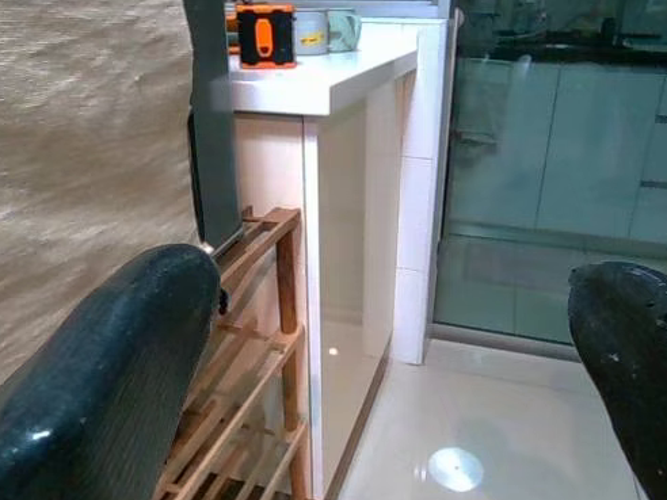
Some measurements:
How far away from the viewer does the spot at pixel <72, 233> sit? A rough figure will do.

14 inches.

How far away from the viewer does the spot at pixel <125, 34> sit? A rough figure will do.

15 inches.

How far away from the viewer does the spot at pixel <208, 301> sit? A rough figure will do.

4 inches.

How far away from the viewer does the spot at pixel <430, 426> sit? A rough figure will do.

44 inches.

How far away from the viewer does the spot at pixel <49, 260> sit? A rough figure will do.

14 inches.

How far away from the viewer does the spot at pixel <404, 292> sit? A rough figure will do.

48 inches.

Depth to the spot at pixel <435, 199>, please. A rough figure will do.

45 inches.

